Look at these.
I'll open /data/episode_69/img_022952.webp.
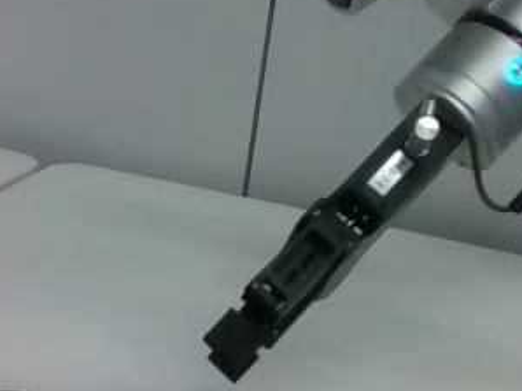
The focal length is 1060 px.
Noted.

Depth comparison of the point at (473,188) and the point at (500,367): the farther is the point at (473,188).
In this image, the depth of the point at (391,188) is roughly 0.45 metres.
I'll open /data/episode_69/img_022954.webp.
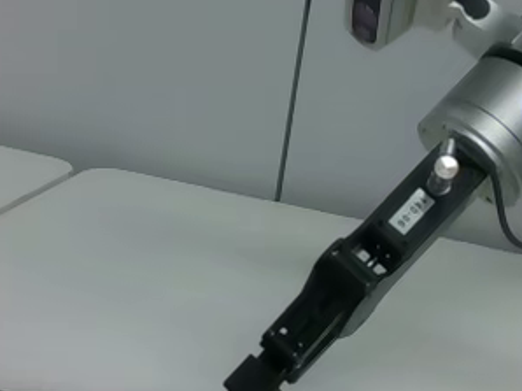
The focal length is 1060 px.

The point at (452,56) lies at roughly 0.84 metres from the camera.
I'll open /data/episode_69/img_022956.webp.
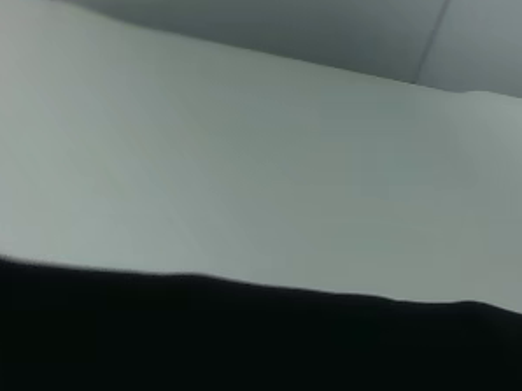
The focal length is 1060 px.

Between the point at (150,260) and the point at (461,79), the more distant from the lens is the point at (461,79).
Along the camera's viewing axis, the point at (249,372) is 0.46 metres out.
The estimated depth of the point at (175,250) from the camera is 0.54 metres.
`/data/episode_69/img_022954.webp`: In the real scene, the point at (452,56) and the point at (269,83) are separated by 0.15 metres, point to point.
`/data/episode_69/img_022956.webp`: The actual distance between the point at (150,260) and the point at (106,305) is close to 0.06 metres.
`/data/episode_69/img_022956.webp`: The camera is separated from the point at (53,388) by 0.40 metres.
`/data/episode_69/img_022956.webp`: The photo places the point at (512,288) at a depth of 0.63 metres.
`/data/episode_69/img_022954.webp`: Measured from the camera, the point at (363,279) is 0.44 metres away.
